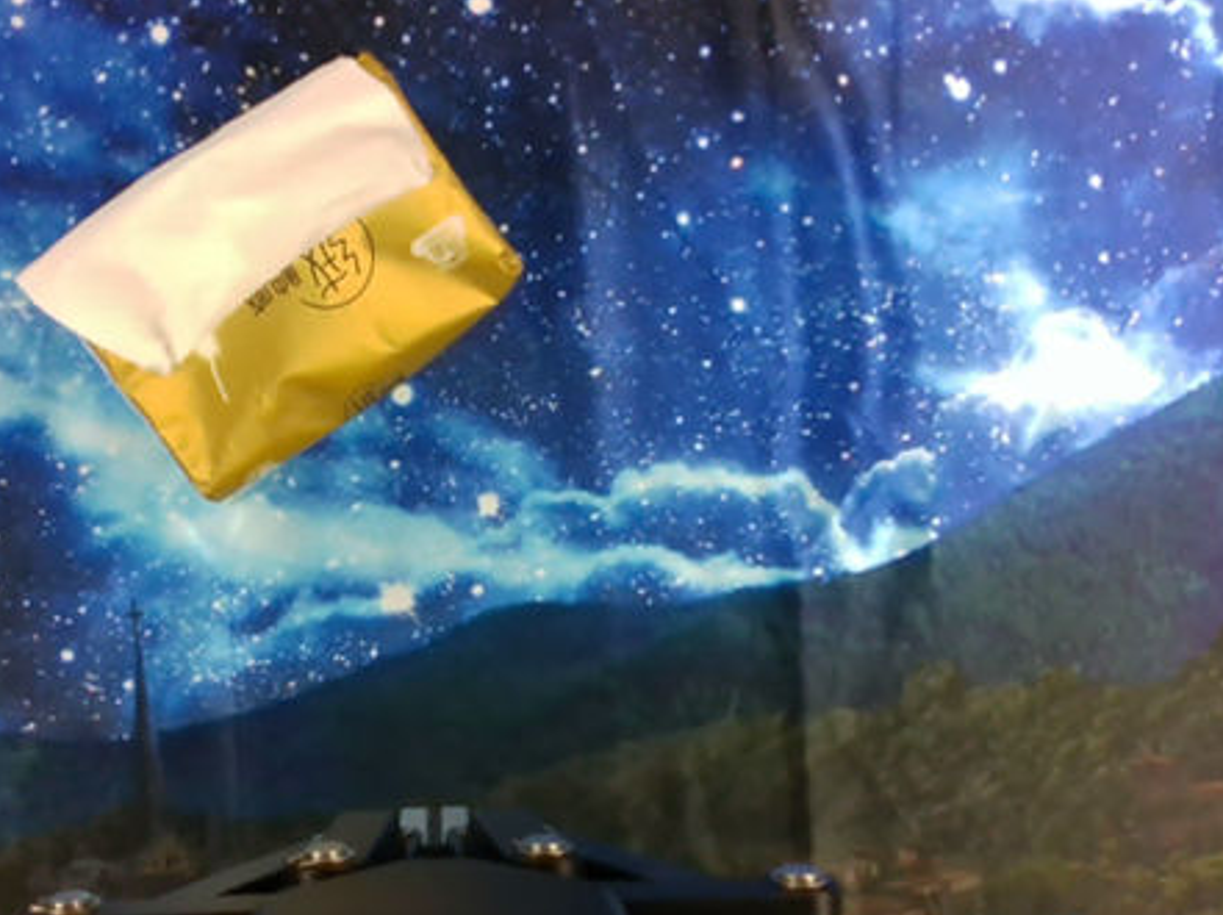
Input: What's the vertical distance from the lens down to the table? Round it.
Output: 18 in
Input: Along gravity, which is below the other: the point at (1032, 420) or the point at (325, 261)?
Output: the point at (1032, 420)
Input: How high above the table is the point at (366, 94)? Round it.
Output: 3 in
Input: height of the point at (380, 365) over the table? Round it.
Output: 2 in
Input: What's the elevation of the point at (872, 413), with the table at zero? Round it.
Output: 0 in
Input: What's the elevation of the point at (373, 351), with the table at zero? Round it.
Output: 2 in
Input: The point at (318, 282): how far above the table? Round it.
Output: 2 in
